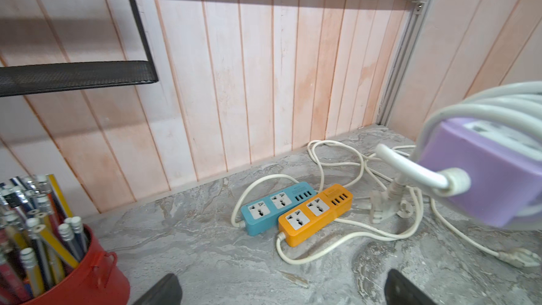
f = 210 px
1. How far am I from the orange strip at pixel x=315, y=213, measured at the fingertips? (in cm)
29.7 centimetres
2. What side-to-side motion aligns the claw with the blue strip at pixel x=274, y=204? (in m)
0.018 metres to the left
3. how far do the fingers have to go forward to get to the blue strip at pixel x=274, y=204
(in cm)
26.6 centimetres
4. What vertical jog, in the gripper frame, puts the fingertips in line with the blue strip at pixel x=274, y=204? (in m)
0.162 metres down
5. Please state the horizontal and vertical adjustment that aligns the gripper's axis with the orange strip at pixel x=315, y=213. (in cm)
6.0 centimetres to the right, 16.3 centimetres down
